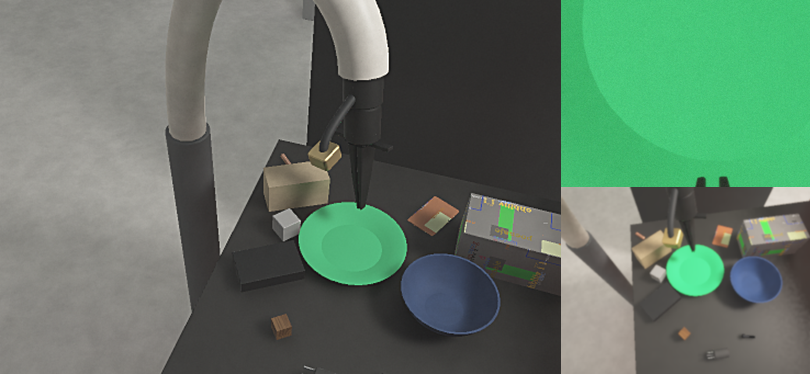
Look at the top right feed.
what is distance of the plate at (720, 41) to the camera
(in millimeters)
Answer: about 199 mm
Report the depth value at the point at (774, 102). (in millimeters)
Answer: about 200 mm
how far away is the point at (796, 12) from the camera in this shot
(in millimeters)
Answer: about 189 mm
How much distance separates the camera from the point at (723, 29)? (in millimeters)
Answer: about 198 mm
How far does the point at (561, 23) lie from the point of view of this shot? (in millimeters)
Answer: about 210 mm
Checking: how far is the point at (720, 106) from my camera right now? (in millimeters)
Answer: about 206 mm
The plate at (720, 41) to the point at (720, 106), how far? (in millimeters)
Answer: about 26 mm
